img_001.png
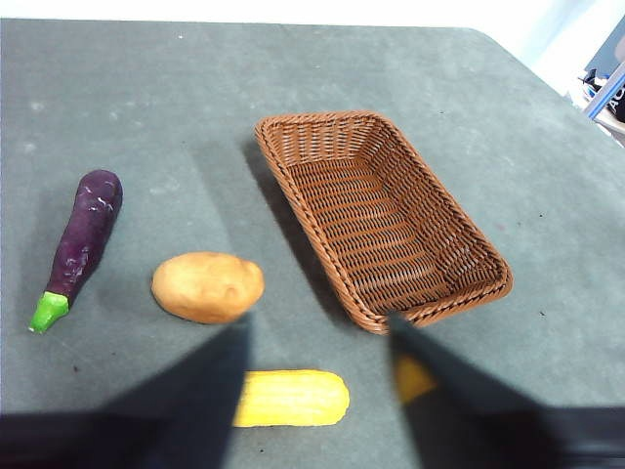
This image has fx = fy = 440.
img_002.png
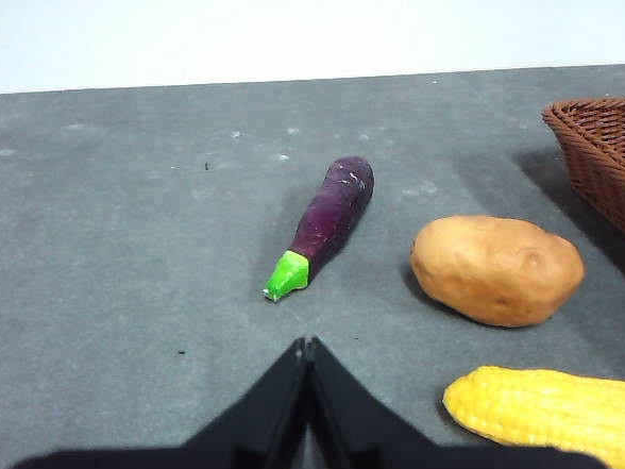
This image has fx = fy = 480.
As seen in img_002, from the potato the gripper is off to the left.
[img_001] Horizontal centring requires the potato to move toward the right.
